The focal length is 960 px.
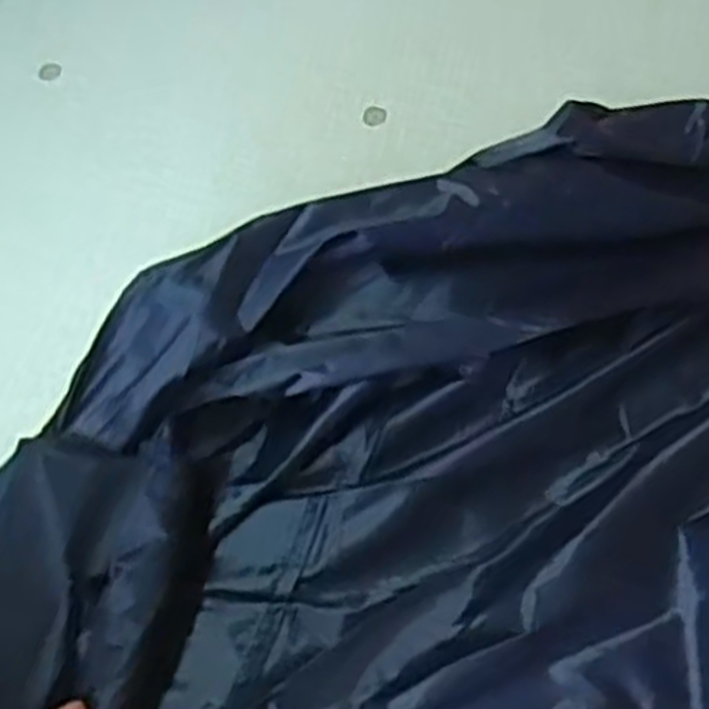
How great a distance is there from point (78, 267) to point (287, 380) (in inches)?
6.44

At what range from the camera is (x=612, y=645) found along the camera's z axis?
1.468 ft

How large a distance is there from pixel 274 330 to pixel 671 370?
0.670 feet

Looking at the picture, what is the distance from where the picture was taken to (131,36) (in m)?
0.642

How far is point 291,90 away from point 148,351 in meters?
0.222

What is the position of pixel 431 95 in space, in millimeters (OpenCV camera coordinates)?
(49, -164, 592)

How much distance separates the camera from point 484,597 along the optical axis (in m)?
0.462

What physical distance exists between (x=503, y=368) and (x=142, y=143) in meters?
0.276

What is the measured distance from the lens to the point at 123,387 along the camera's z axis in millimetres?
473

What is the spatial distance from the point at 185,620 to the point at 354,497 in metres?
0.090

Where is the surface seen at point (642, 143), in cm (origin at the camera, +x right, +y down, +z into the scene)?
(15.6, -11.3, 49.9)

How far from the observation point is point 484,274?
490 millimetres

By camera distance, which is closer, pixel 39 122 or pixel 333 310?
pixel 333 310

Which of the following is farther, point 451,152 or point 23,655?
point 451,152

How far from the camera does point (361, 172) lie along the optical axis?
0.577 m

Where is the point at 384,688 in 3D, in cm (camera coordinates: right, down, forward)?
(1.5, 14.1, 44.8)

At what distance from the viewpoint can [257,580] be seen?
0.471m

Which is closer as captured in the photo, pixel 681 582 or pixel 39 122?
pixel 681 582

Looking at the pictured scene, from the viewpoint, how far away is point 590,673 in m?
0.444

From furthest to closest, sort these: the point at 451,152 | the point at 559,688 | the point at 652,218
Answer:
the point at 451,152, the point at 652,218, the point at 559,688

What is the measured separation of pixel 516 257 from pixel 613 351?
69mm

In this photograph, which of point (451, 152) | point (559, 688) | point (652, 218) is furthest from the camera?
point (451, 152)

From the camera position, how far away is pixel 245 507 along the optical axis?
479mm
